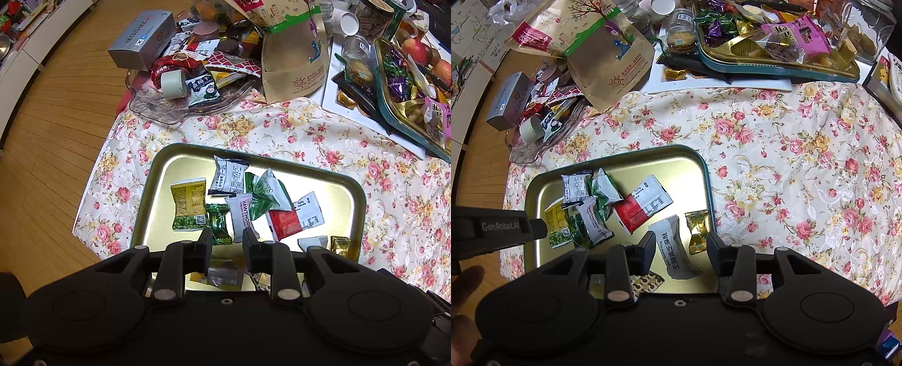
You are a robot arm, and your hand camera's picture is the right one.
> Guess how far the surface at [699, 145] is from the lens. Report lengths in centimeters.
27.6 centimeters.
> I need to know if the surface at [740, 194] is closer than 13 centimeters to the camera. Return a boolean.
False
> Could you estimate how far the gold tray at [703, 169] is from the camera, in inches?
10.2 inches.
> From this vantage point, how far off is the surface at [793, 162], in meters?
0.247 meters.
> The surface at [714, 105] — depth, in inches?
11.4 inches.
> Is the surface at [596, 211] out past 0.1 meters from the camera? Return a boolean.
True
